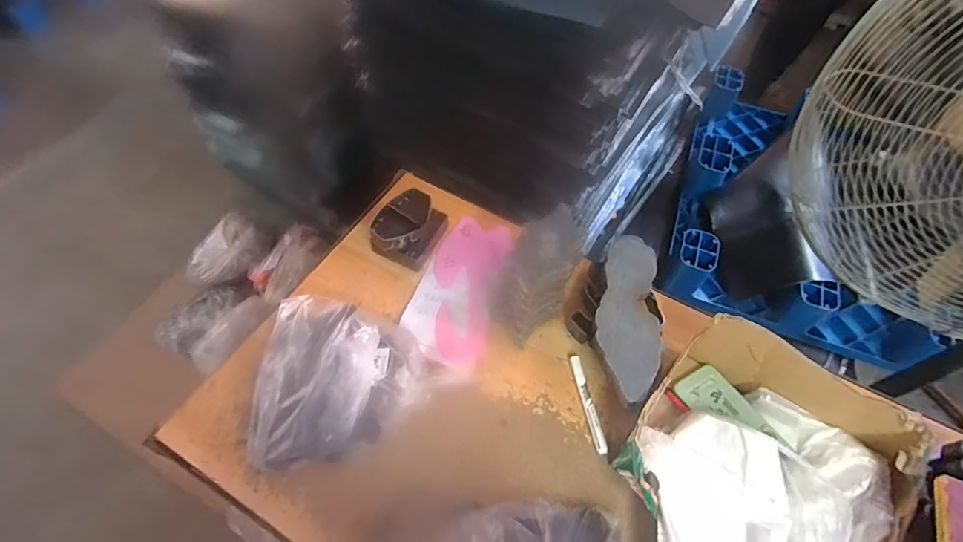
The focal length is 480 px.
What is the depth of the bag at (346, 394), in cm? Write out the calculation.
Opposite edges: (255, 377), (419, 375)
True size parallel to the image plane ≈ 22.7 cm
Size in pixels = √((419 - 255)² + (377 - 375)²) = 164 px
Distance = focal length · true size / size in pixels = 480 · 22.7 / 164 = 66.4 cm
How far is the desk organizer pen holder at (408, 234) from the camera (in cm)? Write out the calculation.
Opposite edges: (427, 194), (387, 258)
True size parallel to the image plane ≈ 13.2 cm
Size in pixels = √((427 - 387)² + (258 - 194)²) = 75 px
Distance = focal length · true size / size in pixels = 480 · 13.2 / 75 = 84.5 cm
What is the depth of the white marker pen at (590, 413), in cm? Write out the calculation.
Opposite edges: (572, 354), (605, 459)
True size parallel to the image plane ≈ 16.2 cm
Size in pixels = √((605 - 572)² + (459 - 354)²) = 110 px
Distance = focal length · true size / size in pixels = 480 · 16.2 / 110 = 70.7 cm
